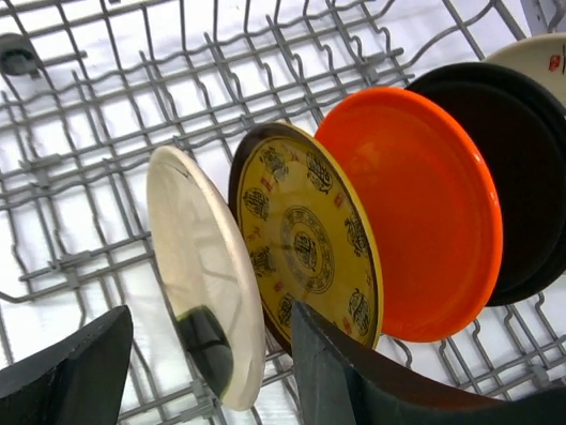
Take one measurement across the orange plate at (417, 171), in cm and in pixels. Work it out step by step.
Real size ~ 13.1 cm
Edges: (380, 88), (462, 328)
Size in the image = sqrt((462 - 380)**2 + (328 - 88)**2) = 254 px
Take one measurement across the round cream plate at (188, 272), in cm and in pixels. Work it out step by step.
Real size ~ 13.5 cm
Edges: (169, 147), (247, 408)
Size in the image = sqrt((247 - 169)**2 + (408 - 147)**2) = 272 px
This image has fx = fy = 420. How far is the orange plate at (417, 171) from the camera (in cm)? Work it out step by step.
Depth = focal length * real size / size in the image = 420 * 13.1 / 254 = 21.7 cm
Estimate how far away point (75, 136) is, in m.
0.336
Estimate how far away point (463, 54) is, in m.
0.376
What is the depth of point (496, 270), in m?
0.191
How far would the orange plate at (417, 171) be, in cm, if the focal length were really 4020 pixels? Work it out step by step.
Depth = focal length * real size / size in the image = 4020 * 13.1 / 254 = 207.3 cm
